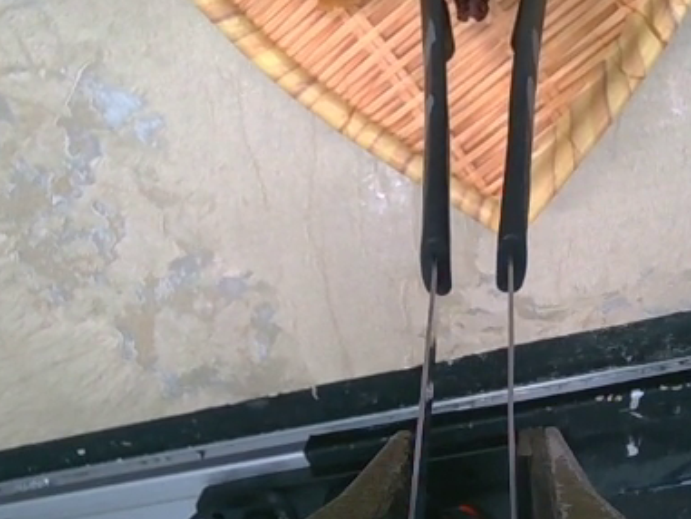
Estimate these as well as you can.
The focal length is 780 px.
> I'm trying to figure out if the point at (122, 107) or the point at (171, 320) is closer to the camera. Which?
The point at (122, 107)
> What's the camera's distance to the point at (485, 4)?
9.7 inches
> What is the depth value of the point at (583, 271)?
12.7 inches
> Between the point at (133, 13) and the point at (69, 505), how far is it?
11.2 inches
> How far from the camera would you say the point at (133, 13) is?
12.2 inches
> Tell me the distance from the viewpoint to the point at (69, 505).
18.4 inches
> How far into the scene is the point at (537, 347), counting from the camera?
13.8 inches
